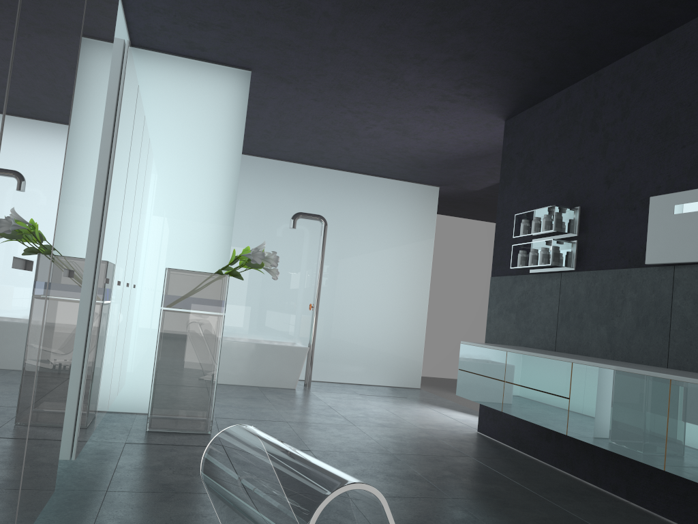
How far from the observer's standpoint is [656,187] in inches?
191

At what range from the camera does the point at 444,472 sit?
16.7 ft

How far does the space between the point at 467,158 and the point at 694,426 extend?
6.47 metres

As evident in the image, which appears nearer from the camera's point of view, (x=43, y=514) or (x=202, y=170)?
(x=43, y=514)

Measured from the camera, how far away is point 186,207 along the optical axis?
21.0 ft

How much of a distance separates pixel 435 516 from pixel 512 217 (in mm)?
4012

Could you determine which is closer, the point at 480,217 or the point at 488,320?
the point at 488,320

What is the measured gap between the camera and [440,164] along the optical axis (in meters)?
9.75

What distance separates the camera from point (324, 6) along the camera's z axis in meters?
5.08

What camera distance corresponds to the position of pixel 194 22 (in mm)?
5635

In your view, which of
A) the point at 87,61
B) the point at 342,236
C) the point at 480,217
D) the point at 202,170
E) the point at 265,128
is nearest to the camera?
the point at 87,61

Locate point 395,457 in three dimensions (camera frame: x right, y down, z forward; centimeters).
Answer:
(42, 164, 545)

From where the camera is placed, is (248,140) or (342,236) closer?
(248,140)

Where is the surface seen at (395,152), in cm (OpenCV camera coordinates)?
(71, -190, 935)

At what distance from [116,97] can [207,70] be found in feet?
11.6

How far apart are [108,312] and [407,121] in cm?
516

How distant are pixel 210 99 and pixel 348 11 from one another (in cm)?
205

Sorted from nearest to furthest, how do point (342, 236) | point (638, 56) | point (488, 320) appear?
point (638, 56)
point (488, 320)
point (342, 236)

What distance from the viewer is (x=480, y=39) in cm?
538

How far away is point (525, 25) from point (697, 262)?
2.35 meters

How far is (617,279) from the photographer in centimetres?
515

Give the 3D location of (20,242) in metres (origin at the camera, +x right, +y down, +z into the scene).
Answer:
(-0.87, -0.09, 1.61)

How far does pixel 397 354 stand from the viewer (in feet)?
36.1
